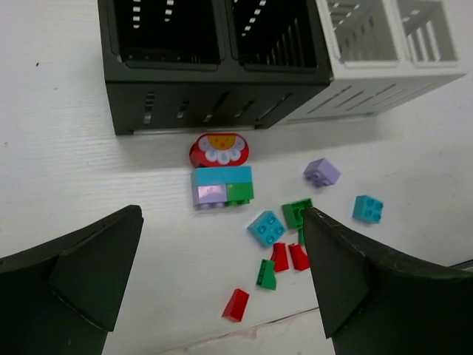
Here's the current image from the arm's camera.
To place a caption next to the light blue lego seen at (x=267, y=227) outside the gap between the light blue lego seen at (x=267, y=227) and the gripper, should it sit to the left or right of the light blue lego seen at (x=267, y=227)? Right
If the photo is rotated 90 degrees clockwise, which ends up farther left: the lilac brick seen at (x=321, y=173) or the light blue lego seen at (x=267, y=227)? The light blue lego
